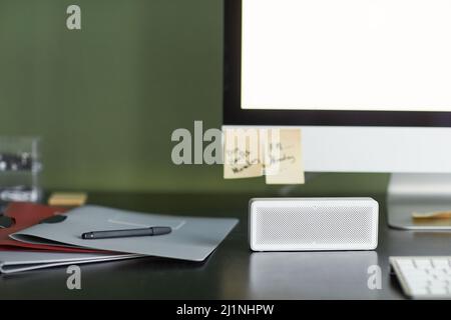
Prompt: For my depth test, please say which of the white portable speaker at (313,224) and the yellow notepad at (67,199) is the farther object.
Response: The yellow notepad

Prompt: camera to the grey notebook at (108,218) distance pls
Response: 130.3 centimetres

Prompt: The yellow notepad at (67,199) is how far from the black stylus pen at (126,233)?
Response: 35.4 centimetres

